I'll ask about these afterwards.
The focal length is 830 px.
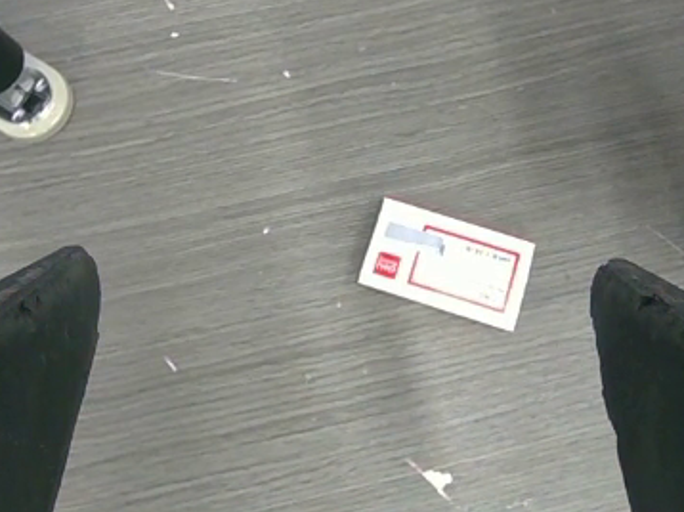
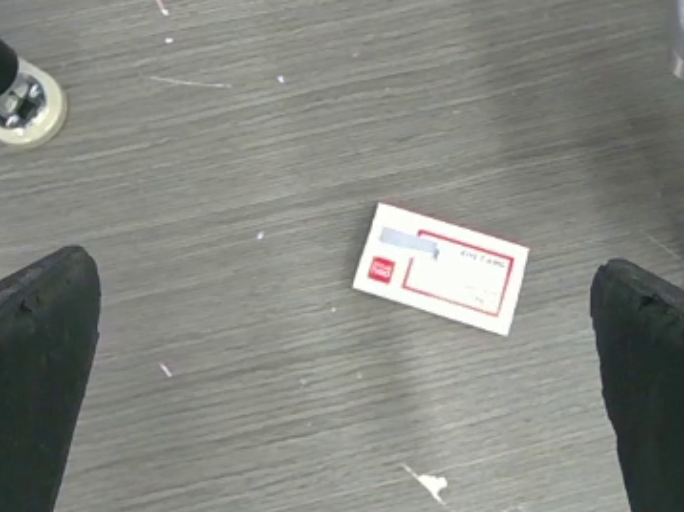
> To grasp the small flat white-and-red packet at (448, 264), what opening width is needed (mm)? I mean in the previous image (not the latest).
39
